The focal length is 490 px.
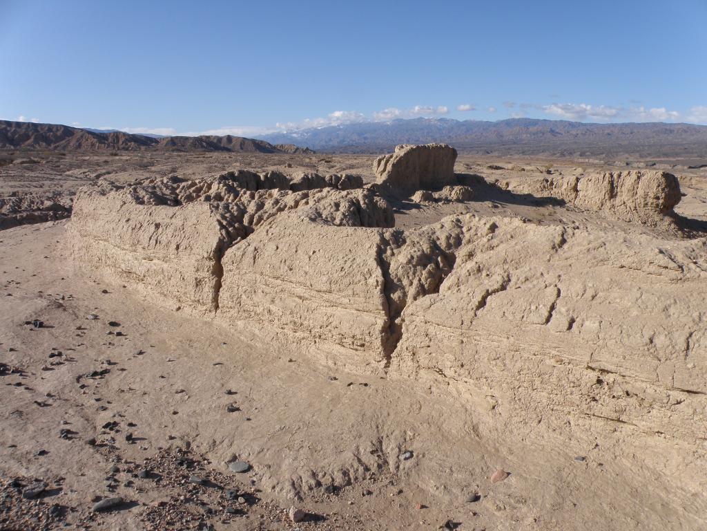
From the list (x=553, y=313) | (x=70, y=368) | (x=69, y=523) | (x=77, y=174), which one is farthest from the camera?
(x=77, y=174)

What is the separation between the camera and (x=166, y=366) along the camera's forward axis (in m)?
5.42

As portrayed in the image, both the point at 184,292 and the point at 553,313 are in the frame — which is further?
the point at 184,292

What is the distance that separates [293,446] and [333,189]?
15.2ft

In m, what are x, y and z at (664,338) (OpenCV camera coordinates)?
(2.18, 0.51, 3.44)

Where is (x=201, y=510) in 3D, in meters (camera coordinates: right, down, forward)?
(-1.05, 1.70, 3.40)

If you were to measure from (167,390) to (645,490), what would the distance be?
421cm

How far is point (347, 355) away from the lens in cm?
512

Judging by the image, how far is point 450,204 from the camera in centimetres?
1483

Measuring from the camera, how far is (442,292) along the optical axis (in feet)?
15.4

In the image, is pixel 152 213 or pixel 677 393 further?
pixel 152 213

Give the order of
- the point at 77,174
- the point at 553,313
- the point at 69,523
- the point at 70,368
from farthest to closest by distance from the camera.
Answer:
the point at 77,174, the point at 70,368, the point at 553,313, the point at 69,523

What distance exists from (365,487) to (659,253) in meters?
2.86

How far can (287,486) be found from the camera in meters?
3.68

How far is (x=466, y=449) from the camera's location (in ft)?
13.1

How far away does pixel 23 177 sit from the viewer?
24.6 meters

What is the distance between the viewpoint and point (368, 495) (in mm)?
3629

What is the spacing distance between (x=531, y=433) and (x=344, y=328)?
79.2 inches

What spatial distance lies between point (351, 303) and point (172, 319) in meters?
2.86

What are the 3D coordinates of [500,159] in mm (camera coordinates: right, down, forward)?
(20490, -14801, 68625)

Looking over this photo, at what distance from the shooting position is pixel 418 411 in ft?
14.5

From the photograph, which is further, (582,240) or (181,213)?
(181,213)

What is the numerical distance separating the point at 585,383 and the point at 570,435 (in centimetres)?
46
